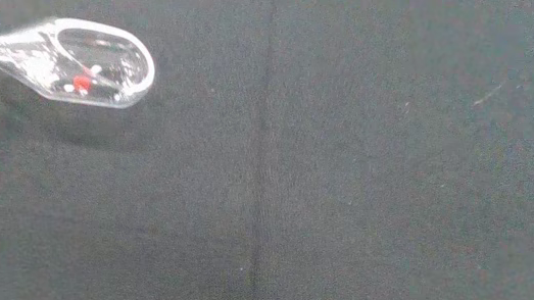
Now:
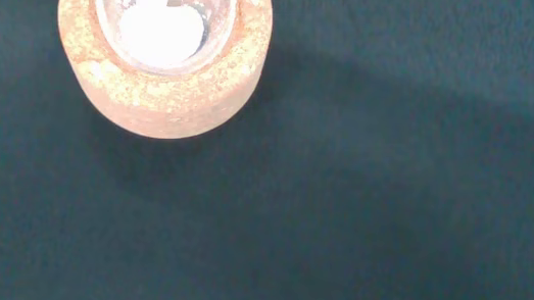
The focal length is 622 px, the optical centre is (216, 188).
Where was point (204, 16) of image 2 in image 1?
out of view
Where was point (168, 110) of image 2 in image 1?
out of view
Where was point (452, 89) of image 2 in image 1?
out of view
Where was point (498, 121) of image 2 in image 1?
out of view
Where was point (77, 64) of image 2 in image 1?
out of view
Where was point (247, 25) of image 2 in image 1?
out of view
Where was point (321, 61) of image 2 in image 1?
out of view
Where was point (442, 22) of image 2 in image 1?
[43, 290]
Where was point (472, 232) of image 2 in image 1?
out of view
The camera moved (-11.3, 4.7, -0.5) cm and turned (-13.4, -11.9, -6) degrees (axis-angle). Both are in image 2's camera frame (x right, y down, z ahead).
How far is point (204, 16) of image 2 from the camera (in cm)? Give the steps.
In image 1: out of view, so can't triangulate
Depth by eye ≈ 22.6 cm
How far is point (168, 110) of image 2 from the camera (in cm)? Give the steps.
In image 1: out of view, so can't triangulate
Depth by eye ≈ 22.4 cm
